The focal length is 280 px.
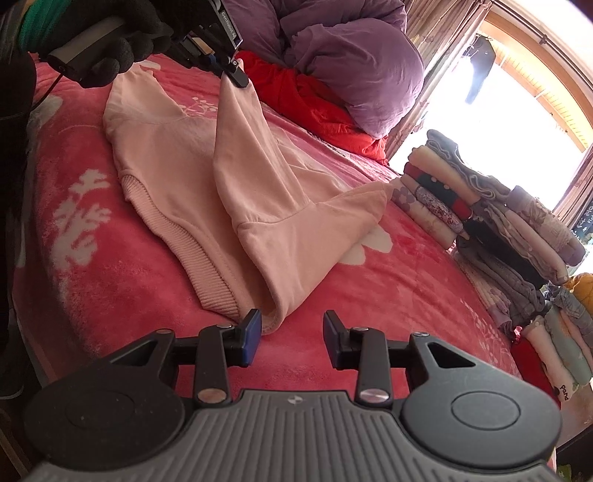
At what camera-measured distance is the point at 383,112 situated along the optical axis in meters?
0.73

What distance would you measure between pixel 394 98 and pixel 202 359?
2.844 feet

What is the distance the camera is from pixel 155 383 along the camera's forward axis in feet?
0.18

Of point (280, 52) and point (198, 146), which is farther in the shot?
point (280, 52)

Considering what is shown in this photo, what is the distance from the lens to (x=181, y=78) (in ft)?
1.60

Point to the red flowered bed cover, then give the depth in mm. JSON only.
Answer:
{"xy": [389, 289], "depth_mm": 291}

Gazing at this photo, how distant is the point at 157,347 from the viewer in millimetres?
75

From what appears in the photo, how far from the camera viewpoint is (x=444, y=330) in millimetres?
293

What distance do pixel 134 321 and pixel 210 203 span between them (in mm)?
127

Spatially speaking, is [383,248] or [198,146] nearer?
[198,146]

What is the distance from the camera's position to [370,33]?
58.4 cm

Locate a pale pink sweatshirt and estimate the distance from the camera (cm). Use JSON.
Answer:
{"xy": [178, 163], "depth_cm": 24.4}

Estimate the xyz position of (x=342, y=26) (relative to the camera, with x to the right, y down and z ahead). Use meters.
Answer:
(0.146, -0.656, 0.604)

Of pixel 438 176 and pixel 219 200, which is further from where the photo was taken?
pixel 438 176

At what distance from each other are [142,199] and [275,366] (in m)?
0.15

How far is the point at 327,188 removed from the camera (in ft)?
1.23

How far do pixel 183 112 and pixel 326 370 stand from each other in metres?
0.34

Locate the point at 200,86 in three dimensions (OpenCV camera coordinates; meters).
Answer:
(-0.200, -0.351, 0.496)

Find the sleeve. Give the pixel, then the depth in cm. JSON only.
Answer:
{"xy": [245, 148], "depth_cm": 21.3}

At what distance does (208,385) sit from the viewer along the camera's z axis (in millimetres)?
61
